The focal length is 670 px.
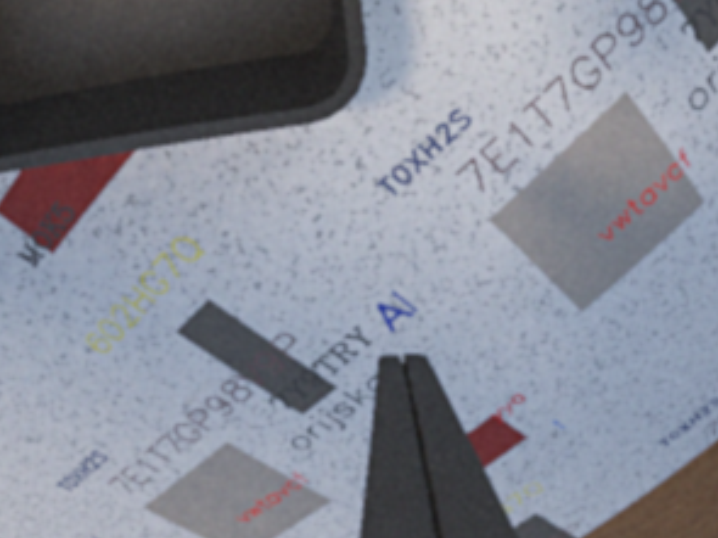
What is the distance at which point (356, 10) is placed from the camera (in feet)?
0.69

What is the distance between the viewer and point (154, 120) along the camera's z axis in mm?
236

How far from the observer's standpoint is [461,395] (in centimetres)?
42.7

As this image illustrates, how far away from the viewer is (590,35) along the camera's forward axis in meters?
0.31

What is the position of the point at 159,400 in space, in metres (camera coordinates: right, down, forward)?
(-0.125, 0.084, 0.405)

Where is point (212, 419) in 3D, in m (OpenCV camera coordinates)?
(-0.093, 0.098, 0.418)

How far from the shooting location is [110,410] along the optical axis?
40.6 cm

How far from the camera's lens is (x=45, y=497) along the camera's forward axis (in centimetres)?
45.1

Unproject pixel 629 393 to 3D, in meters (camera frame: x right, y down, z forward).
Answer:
(0.192, 0.090, 0.448)

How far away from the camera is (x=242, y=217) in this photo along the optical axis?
1.126ft

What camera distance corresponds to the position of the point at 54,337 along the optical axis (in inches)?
14.65

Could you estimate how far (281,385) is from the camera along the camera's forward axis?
40.7 cm
